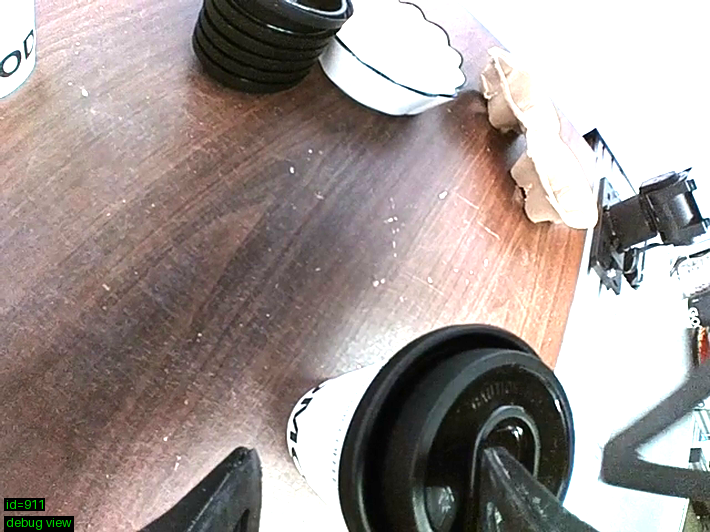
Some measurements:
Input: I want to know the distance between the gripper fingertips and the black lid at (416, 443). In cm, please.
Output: 2.0 centimetres
